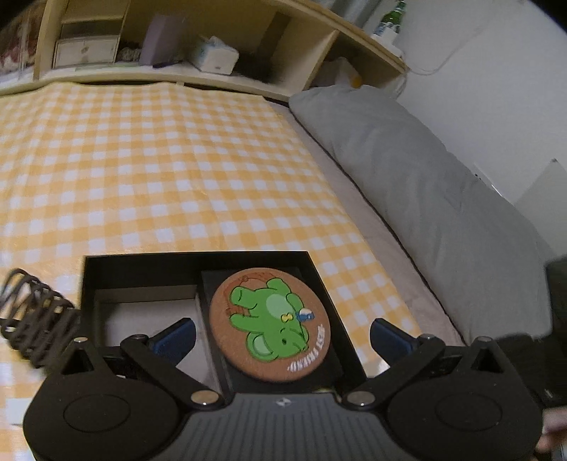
Operator: For this image, is the camera closer to the spot at [238, 94] or not, when compared with the spot at [140, 196]?
Robot: no
Operator: For this image, is the camera closer to the spot at [101, 107] or not, when compared with the spot at [171, 305]?
Robot: no
Operator: For this image, is the camera closer to the spot at [470, 69] or not, when compared with the spot at [141, 281]?
Robot: no
Operator: Check whether the distance from the camera to the spot at [282, 179] is below 85 centimeters.
Robot: yes
